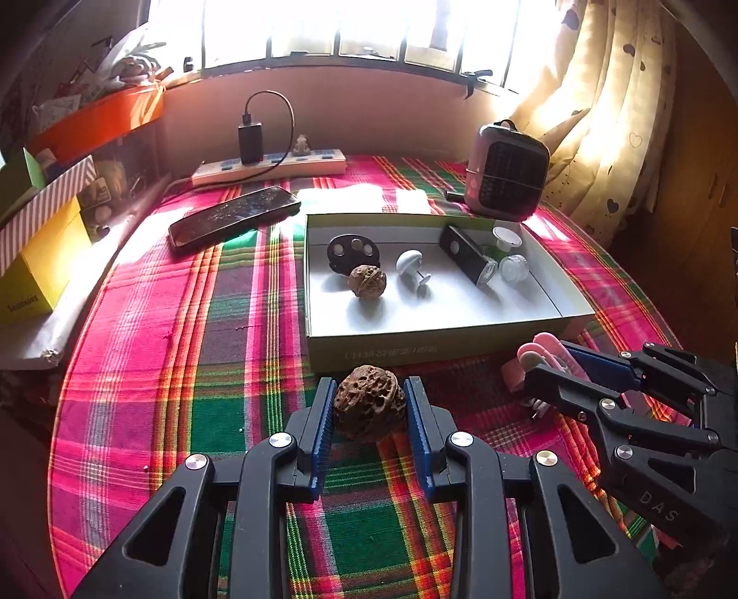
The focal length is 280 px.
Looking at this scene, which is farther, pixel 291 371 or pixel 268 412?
pixel 291 371

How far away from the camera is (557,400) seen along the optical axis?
0.106 m

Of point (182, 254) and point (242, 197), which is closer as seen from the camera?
point (182, 254)

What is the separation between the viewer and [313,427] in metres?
0.085

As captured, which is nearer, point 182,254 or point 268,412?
point 268,412

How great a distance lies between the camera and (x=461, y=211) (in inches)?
14.36

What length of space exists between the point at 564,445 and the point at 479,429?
2.82 inches

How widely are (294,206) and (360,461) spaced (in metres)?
0.284

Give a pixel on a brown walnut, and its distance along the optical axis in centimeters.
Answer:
[369, 402], 10.1 centimeters

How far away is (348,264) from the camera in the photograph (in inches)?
9.20

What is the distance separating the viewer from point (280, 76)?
0.395 m

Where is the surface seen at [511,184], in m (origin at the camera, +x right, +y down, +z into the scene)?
(0.192, -0.174, 0.321)

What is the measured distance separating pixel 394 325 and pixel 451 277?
86 mm

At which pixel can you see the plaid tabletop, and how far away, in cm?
(184, 360), 17.1 cm

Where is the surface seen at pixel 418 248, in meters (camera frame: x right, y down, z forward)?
(0.050, -0.066, 0.282)

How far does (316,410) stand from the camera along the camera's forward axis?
0.309 ft

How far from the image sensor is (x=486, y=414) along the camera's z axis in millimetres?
167

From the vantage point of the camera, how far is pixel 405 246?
28.2cm

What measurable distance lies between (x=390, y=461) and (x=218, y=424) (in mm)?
104
